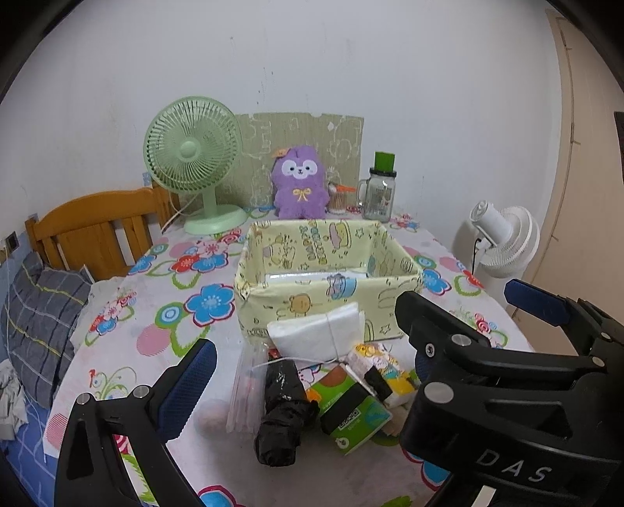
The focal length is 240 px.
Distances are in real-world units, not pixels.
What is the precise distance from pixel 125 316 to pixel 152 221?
1.657 feet

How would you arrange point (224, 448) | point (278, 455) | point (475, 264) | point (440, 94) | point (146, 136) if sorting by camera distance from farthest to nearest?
point (475, 264)
point (440, 94)
point (146, 136)
point (224, 448)
point (278, 455)

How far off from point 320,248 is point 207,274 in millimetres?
204

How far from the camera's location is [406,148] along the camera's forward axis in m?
0.647

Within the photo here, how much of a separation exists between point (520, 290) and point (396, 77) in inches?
28.49

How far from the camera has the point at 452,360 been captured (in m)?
0.061

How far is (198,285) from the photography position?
370 millimetres

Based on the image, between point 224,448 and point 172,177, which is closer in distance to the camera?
point 224,448

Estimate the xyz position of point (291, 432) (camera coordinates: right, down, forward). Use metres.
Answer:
(-0.018, 0.124, 0.156)

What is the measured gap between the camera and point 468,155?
66.5 centimetres

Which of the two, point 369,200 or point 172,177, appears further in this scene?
point 369,200

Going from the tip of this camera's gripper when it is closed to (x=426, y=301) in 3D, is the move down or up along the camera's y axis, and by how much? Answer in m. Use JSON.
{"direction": "up", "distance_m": 0.022}

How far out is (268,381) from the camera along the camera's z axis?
205 millimetres

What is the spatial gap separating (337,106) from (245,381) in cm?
69.2

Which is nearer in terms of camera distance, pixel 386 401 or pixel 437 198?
pixel 386 401

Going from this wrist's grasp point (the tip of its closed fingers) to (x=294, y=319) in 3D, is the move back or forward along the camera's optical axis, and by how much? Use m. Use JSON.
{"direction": "forward", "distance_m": 0.089}

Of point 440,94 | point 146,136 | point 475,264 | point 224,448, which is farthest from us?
point 475,264

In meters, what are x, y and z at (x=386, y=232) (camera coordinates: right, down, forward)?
(0.103, -0.058, 0.330)

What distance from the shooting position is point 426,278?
1.343ft

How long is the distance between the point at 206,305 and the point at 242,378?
15.1 centimetres

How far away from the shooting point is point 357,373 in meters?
0.222

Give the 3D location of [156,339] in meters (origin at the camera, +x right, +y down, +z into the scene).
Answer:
(-0.215, 0.091, 0.267)

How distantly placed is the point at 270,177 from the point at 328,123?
23.5 centimetres

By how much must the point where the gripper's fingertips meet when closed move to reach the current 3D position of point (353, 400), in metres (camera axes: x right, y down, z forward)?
(0.034, 0.077, 0.057)

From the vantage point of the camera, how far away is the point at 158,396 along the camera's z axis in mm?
62

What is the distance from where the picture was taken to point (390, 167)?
54.7 centimetres

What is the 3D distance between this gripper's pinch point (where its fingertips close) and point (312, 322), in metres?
0.086
